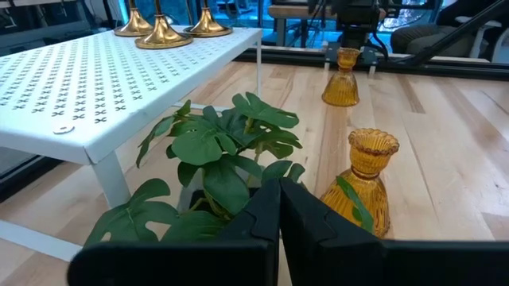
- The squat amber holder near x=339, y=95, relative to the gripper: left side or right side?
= right
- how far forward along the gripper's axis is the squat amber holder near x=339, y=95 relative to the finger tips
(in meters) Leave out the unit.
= 0.384
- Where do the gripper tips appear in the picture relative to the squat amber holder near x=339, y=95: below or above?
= below
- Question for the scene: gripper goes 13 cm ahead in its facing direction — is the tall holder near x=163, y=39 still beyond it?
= yes
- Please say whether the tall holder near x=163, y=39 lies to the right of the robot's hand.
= no
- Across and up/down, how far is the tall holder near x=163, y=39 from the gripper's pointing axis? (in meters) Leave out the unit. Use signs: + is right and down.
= [-0.116, -0.070]
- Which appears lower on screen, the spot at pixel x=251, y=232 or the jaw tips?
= the spot at pixel x=251, y=232
